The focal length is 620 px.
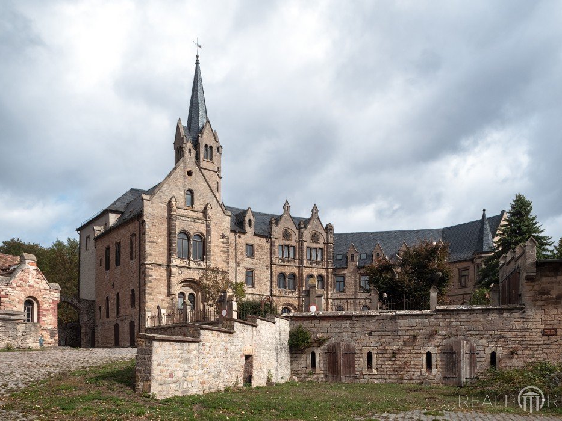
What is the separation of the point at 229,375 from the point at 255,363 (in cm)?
283

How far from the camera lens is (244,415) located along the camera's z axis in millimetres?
16024

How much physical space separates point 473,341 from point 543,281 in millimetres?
4273

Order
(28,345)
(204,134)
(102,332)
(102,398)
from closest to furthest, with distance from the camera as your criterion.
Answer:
(102,398), (28,345), (102,332), (204,134)

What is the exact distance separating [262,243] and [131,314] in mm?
16635

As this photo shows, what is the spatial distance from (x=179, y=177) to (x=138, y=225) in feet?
14.8

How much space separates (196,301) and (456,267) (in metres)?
27.6

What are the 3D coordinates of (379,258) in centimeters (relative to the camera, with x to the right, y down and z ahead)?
(696, 338, 4379)

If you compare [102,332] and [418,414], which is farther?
[102,332]

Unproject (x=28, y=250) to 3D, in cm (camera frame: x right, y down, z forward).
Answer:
(-2692, 428, 6660)

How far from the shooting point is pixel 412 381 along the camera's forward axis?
29.5m

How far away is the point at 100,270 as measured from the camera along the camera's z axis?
48.9m

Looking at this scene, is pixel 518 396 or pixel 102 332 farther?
pixel 102 332

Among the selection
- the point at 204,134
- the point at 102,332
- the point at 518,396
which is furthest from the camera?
the point at 204,134

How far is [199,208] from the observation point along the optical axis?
1771 inches

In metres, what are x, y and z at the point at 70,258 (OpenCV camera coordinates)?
(-22.64, 5.14, 67.00)

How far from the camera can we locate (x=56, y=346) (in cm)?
3332

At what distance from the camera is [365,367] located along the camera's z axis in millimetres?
30014

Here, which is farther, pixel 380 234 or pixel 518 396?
pixel 380 234

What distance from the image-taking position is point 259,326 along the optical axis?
25.2m

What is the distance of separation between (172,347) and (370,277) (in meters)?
25.9

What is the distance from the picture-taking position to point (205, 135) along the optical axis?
55.7 metres

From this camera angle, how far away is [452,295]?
59616mm
